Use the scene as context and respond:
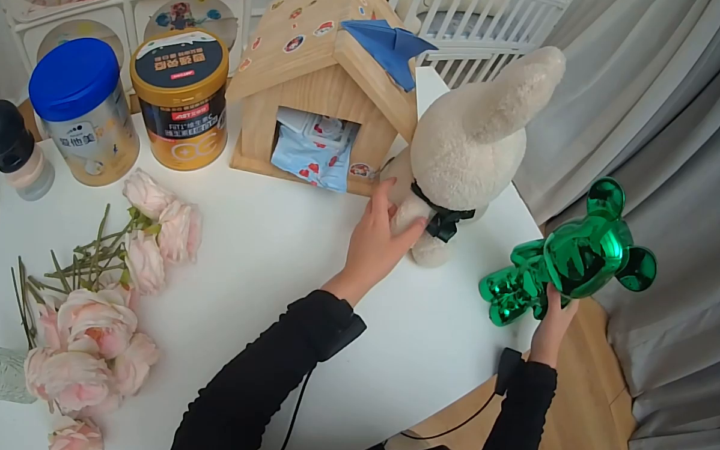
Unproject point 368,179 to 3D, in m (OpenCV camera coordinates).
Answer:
(0.012, -0.068, 0.550)

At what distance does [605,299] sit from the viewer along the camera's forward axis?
5.585ft

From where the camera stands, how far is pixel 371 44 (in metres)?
0.38

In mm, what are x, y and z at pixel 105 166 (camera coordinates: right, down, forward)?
(-358, -76, 424)

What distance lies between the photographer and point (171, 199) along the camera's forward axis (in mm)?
427

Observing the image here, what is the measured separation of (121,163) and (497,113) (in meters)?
0.49

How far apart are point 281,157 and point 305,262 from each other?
14.7cm

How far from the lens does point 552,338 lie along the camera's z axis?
44.6 centimetres

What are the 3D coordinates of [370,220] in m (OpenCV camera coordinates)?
(0.013, -0.006, 0.448)

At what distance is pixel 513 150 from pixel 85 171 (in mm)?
556

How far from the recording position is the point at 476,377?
0.49 metres

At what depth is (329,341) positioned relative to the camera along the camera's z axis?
1.298 feet

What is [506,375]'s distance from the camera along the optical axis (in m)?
0.48

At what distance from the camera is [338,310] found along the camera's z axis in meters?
0.40

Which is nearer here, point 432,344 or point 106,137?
point 106,137

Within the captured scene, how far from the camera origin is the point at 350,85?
0.39m

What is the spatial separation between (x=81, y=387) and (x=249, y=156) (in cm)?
38.7

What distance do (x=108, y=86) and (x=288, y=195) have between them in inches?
11.66

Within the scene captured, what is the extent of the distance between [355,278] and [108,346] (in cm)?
29.1
